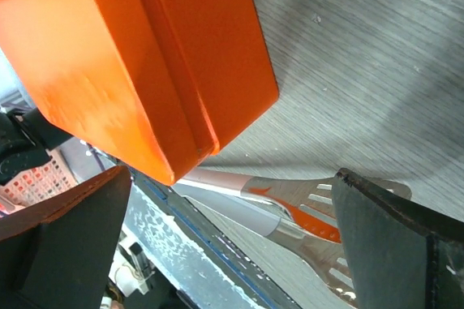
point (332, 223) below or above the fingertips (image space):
below
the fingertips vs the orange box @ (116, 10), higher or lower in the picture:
lower
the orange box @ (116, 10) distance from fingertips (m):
0.077
